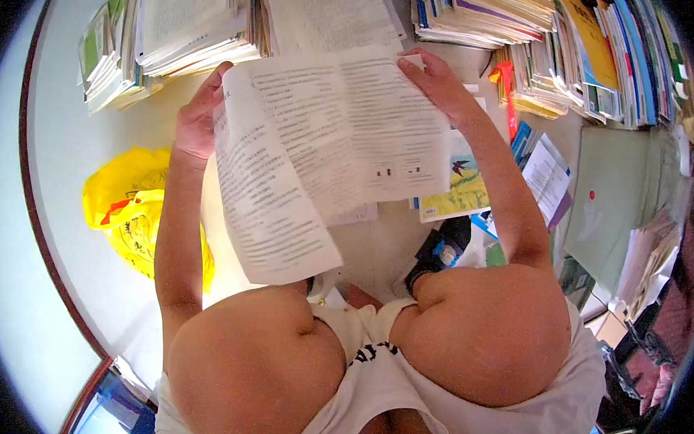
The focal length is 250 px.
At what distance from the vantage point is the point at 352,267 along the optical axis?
642mm

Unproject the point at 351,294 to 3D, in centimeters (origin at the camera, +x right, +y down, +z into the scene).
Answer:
(1.3, 22.1, 67.5)

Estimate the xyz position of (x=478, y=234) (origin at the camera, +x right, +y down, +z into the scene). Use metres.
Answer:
(0.359, 0.049, 0.601)

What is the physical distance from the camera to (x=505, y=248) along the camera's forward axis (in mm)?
357

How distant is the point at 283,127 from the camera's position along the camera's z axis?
24.2 centimetres

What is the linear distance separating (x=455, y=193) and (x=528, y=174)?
0.253 meters

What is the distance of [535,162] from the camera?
19.97 inches

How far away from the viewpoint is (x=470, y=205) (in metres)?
0.515

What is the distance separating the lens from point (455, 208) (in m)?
0.515

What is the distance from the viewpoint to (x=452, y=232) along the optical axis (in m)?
0.571

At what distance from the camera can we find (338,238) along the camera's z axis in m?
0.613

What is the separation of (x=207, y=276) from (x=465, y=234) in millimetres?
718

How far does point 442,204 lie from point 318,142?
13.28 inches

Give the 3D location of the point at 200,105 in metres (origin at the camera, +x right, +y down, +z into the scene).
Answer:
(-0.170, -0.128, 0.227)

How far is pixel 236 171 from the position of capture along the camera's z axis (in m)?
0.252
